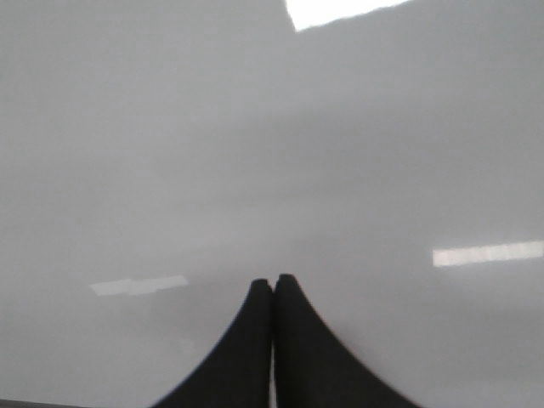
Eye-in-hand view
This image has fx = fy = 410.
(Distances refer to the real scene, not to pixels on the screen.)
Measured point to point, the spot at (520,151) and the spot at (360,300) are 9 centimeters apart.
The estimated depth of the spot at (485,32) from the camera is 18 centimeters.
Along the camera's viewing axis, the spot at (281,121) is 19 centimeters out.
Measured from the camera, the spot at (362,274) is 19 centimeters away.
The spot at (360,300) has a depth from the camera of 19 centimeters.
